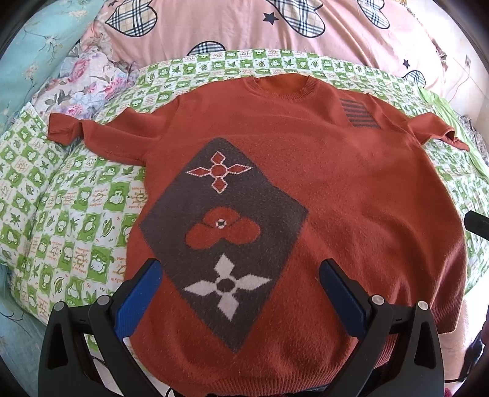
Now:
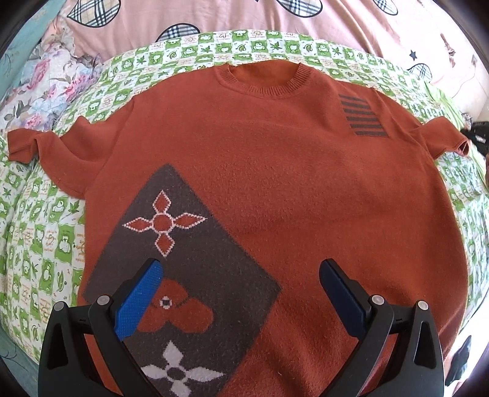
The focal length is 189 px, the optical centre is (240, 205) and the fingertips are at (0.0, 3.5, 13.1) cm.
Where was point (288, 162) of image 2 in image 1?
[304, 137]
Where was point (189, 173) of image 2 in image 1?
[236, 141]
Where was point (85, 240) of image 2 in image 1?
[145, 187]
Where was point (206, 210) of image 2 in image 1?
[251, 162]
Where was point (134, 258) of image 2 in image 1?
[194, 194]
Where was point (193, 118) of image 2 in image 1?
[233, 111]
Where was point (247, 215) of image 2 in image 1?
[280, 166]
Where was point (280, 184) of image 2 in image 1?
[301, 149]
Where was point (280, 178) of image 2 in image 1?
[300, 145]
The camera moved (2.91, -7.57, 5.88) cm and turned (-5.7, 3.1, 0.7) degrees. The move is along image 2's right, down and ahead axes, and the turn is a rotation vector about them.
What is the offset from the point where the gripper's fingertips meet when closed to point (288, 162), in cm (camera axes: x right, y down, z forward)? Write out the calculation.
Same point in image 1: (304, 137)
Lens distortion: too large to triangulate
Depth ≈ 17.9 cm
Right of the camera ≈ 4.7 cm
Down from the camera ≈ -4.3 cm
Offset = (right, down, depth) - fingertips = (4.7, -4.3, 17.9) - (0.0, 3.5, 13.1) = (4.7, -7.8, 4.8) cm
Between the fingers? no
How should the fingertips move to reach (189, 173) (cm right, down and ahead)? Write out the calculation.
Same point in image 1: (236, 141)
Lens distortion: small
Corrected for the turn = (236, 141) rotated by (5.7, -3.1, -0.7) degrees = (224, 119)
Disparity in y = 119 - 173 = -54 px
Pixels from centre = 119 - 205 = -86 px
Depth = (focal length · move down - pixels from centre · move ahead) / disparity = (189 · (-7.57) - (-86) · 5.88) / (-54) = (-1430.73 - (-505.68)) / (-54) = -925.05 / (-54) = 17.1 cm
Right of the camera ≈ -4.8 cm
Down from the camera ≈ -3.0 cm
Offset = (right, down, depth) - fingertips = (-4.8, -3.0, 17.1) - (0.0, 3.5, 13.1) = (-4.8, -6.5, 4.0) cm
Between the fingers? no
